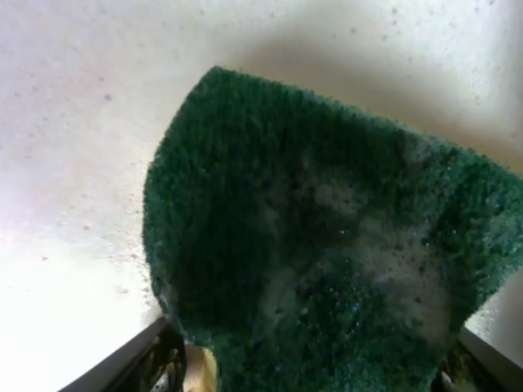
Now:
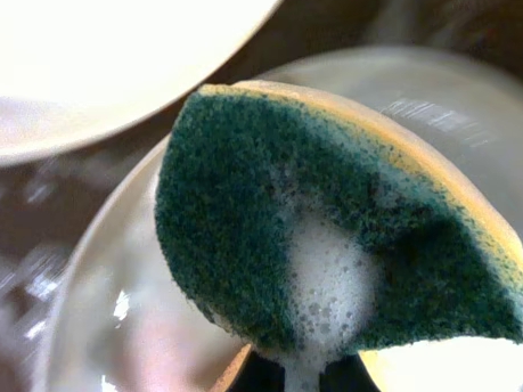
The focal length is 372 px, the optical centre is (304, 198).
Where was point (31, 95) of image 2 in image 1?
out of view
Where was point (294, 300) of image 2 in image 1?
moved
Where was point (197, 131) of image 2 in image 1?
moved
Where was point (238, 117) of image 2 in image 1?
moved
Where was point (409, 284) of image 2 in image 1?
moved
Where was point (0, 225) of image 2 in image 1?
out of view
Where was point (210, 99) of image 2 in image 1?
moved
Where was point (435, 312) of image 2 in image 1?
moved
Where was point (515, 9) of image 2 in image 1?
out of view
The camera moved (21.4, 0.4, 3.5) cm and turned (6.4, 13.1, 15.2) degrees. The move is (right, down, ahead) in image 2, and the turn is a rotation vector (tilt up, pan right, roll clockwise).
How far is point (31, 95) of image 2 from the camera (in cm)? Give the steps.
Same point in image 1: out of view, so can't triangulate
Depth by eye ~ 9.3 cm
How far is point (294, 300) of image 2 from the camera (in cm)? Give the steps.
Same point in image 1: it moved, so can't triangulate
Depth by eye ~ 7.4 cm
